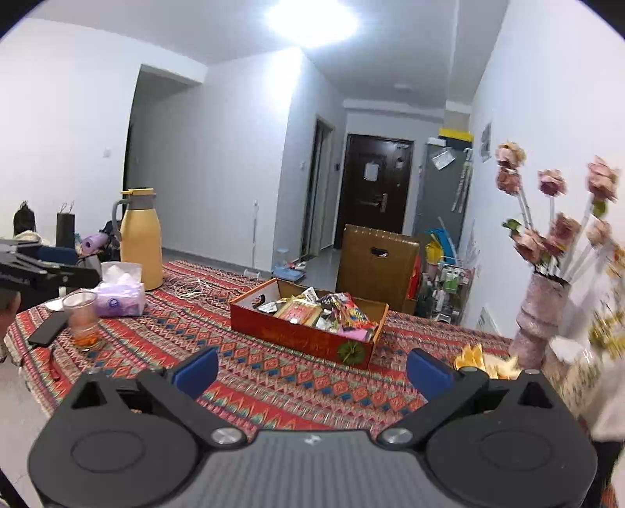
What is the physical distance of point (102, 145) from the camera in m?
2.082

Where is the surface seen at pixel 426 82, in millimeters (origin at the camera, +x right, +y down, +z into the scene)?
(1473, -2618, 2930)

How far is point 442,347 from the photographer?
2.267 ft

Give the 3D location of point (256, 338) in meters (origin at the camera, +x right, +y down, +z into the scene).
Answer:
(-0.131, 0.127, 0.643)

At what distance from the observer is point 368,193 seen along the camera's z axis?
4857 mm

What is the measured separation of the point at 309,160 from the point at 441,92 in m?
2.150

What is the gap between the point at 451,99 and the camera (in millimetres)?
2955

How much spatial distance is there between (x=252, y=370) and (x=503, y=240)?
59.87 inches

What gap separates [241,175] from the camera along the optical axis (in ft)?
10.272

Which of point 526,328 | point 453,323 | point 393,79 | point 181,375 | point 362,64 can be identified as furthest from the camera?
point 393,79

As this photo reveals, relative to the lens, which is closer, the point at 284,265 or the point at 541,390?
the point at 541,390

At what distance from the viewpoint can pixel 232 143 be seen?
3.067 metres

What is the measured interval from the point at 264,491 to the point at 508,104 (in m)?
2.089

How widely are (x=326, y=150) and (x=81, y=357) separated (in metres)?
4.406

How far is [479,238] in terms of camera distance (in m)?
1.976

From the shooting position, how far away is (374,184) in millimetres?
4791

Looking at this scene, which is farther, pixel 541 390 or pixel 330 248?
pixel 330 248

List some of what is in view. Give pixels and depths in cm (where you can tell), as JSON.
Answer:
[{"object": "yellow thermos", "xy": [141, 238], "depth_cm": 74.5}, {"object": "colourful chip bag", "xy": [351, 310], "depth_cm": 70.7}, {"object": "phone", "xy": [49, 327]}, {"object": "tissue pack", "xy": [118, 294], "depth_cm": 61.1}]
